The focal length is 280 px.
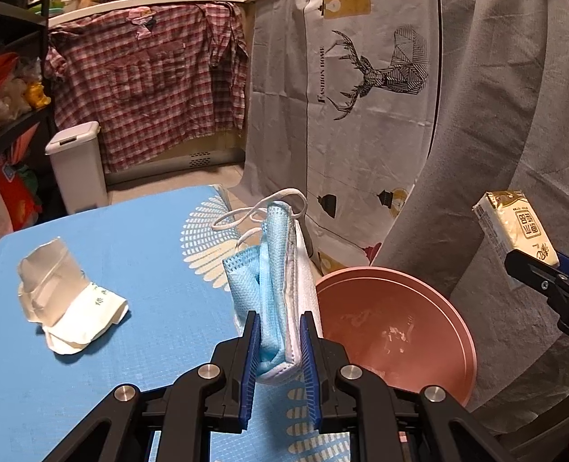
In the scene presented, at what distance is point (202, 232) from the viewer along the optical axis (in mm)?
367

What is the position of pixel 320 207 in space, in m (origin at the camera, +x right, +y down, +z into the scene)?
(0.088, -0.057, 0.668)

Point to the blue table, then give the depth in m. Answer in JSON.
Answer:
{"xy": [102, 362], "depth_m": 0.195}

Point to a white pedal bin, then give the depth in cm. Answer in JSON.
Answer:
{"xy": [77, 164], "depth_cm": 73.0}

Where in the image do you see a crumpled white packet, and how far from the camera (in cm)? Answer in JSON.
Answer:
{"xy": [66, 299], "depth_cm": 22.9}

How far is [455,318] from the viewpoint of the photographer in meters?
0.321

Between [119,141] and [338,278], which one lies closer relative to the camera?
[338,278]

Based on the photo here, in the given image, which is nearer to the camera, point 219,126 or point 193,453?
point 193,453

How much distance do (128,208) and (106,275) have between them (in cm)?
15.0

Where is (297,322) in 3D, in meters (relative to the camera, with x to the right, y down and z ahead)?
(0.006, 0.040, 0.118)

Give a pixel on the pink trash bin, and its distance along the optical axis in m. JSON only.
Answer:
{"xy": [398, 317], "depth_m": 0.401}

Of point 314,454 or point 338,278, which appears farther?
point 338,278

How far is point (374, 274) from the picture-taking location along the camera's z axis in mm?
387

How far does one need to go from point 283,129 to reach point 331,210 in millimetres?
316

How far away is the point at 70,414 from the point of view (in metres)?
0.144

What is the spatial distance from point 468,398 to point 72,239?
1.858 ft

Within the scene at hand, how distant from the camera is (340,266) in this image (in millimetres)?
670

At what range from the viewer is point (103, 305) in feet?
0.779

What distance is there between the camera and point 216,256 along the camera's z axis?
0.328 meters

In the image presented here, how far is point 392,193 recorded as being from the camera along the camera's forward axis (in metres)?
0.489

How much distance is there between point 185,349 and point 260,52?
978 mm
